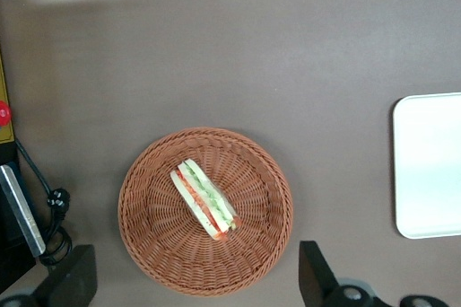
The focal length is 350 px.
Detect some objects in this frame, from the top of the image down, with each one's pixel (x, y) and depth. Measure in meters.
- wrapped sandwich: [206, 202]; 0.536 m
- round wicker basket: [160, 232]; 0.628 m

